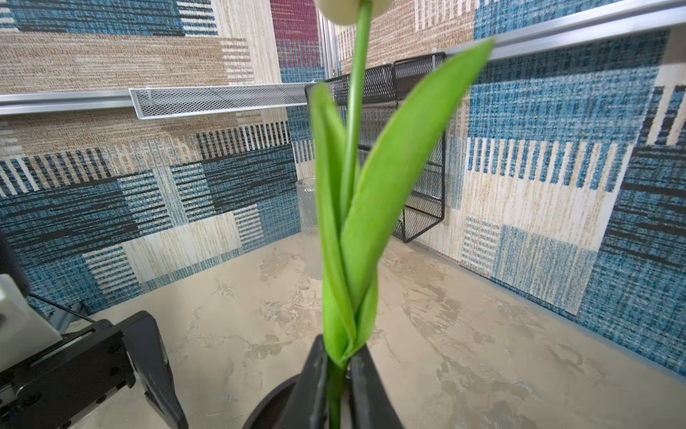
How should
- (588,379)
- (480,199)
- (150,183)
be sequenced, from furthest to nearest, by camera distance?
(150,183), (480,199), (588,379)

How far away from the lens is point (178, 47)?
537mm

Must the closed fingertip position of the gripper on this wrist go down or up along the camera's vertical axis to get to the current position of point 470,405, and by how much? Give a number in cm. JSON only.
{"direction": "down", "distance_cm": 16.7}

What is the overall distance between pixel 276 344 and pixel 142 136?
51.8 centimetres

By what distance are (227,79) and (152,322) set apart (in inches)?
22.86

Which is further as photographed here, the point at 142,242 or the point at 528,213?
the point at 142,242

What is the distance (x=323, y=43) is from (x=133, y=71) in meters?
0.471

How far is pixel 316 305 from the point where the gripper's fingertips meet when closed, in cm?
39.1

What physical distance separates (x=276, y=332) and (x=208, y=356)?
0.108 m

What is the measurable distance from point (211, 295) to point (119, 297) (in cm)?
27.7

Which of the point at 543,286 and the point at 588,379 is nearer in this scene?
the point at 588,379

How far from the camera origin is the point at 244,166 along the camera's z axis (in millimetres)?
677

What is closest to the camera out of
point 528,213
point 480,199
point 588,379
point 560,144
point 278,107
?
point 588,379

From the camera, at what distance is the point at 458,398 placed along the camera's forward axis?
29.7 centimetres

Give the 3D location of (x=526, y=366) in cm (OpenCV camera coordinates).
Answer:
(24.9, 19.3, 32.1)

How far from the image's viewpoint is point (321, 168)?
87 millimetres

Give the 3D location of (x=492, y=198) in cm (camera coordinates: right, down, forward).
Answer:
(29.1, -2.3, 45.8)

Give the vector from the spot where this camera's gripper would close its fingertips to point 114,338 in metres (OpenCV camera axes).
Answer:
(-0.169, 0.039, 0.088)

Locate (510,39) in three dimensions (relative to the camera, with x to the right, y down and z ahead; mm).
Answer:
(232, -218, 326)

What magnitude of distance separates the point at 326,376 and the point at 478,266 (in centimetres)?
53.8

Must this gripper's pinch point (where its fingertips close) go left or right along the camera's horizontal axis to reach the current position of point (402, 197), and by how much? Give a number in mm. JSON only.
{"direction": "right", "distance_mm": 23}

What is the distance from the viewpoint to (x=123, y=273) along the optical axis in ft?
1.930

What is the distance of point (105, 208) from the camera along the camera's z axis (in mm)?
540

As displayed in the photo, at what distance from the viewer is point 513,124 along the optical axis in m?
0.397

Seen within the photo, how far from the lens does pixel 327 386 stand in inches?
2.96

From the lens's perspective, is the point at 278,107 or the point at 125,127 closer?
the point at 125,127

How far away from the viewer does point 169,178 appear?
59.2 cm
